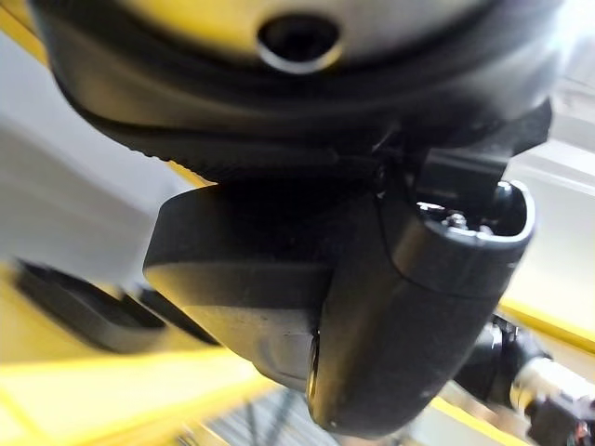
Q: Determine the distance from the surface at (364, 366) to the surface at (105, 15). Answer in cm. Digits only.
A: 9.3
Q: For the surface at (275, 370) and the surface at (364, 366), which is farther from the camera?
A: surface at (275, 370)
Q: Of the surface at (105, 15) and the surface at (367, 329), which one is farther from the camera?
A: surface at (367, 329)
